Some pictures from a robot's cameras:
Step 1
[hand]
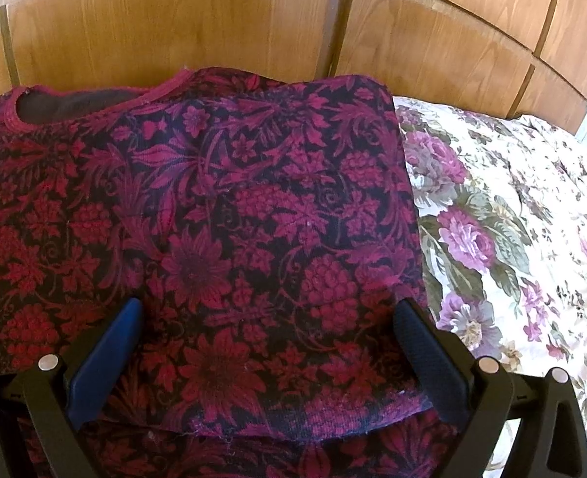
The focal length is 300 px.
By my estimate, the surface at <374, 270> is 12 cm from the camera.
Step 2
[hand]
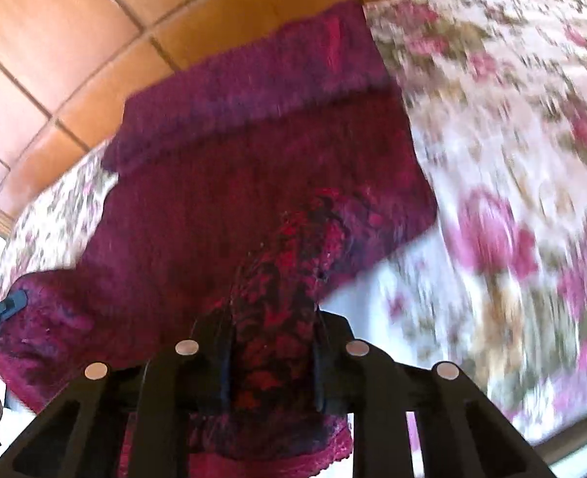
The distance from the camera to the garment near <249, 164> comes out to 27 cm.
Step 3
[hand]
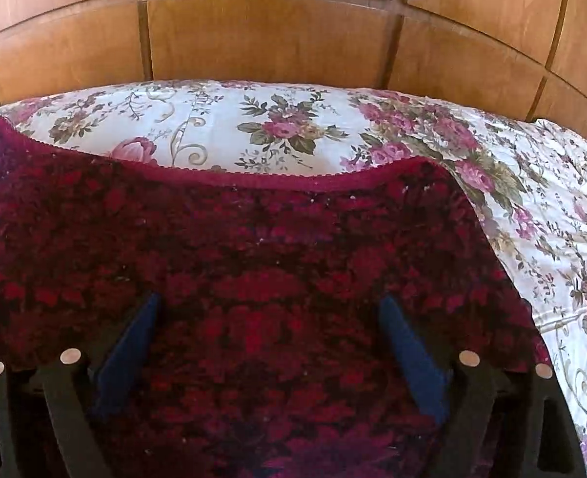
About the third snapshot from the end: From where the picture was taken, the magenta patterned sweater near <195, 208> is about 12 cm away.
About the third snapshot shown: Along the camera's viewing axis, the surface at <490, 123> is 40 cm out.
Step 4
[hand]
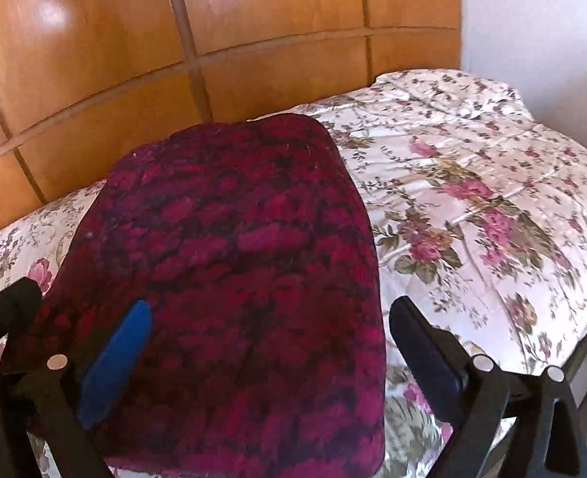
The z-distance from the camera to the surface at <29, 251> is 31 cm.
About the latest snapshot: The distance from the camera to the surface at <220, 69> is 45 cm.
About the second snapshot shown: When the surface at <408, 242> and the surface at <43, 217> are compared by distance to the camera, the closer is the surface at <408, 242>.
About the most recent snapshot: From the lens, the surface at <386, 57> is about 61 cm away.
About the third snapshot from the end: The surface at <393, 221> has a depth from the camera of 17 cm.
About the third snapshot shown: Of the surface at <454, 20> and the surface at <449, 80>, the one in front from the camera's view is the surface at <454, 20>.
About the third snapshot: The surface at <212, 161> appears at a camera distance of 23 cm.
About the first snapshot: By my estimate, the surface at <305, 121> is 14 cm from the camera.
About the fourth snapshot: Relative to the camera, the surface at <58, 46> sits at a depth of 29 cm.
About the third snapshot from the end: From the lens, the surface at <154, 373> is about 7 cm away.
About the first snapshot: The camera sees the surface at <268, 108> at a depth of 14 cm.
